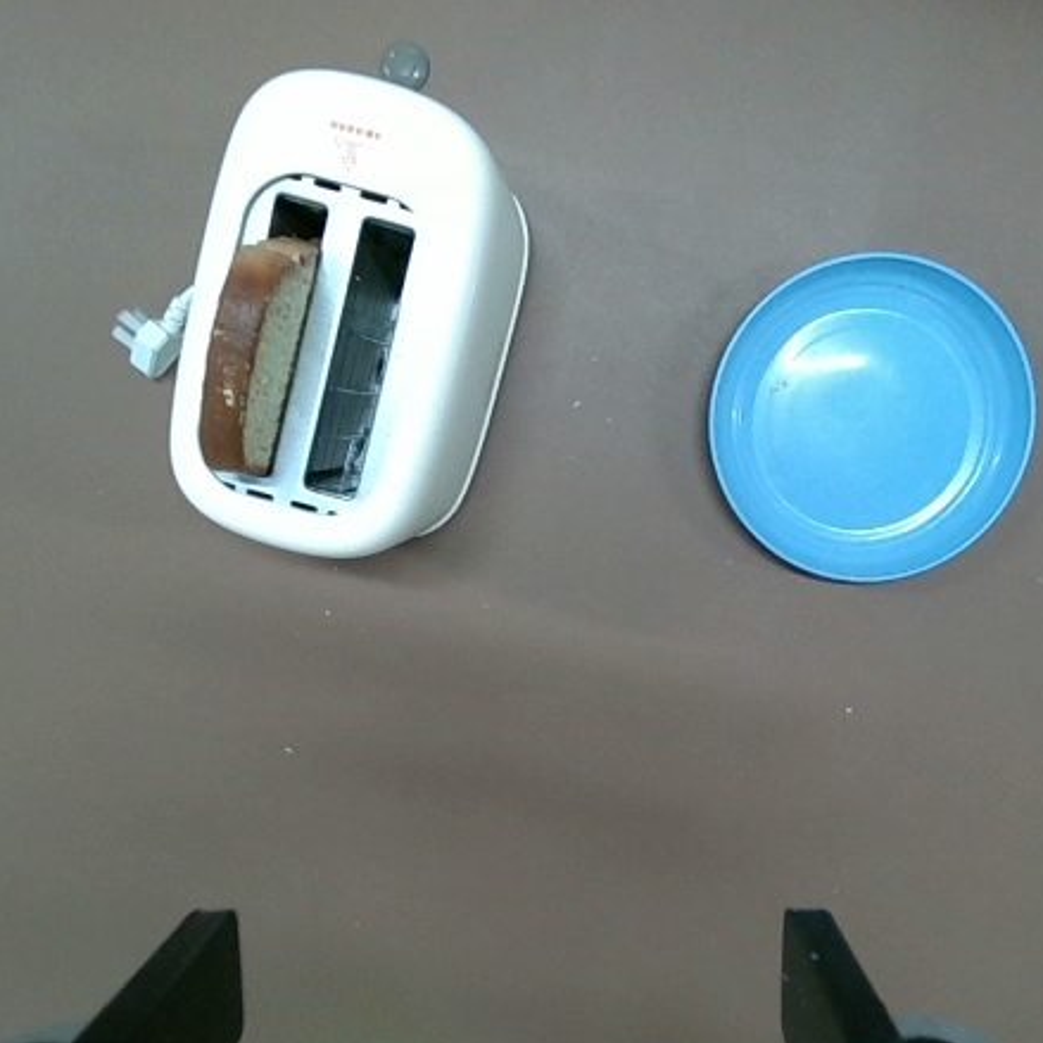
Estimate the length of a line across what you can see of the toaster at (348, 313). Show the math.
Real size ≈ 23.6 cm
Opposite edges: (290, 549), (410, 69)
Size in pixels = sqrt((410 - 290)^2 + (549 - 69)^2) = 495 px
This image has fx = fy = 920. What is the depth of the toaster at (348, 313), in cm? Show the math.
Distance from the camera = focal length * real size / size in pixels = 920 * 23.6 / 495 = 43.9 cm
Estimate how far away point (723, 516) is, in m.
0.59
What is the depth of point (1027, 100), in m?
0.55
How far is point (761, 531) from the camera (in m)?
0.57
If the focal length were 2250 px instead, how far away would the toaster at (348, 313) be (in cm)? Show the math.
Distance from the camera = focal length * real size / size in pixels = 2250 * 23.6 / 495 = 107.3 cm
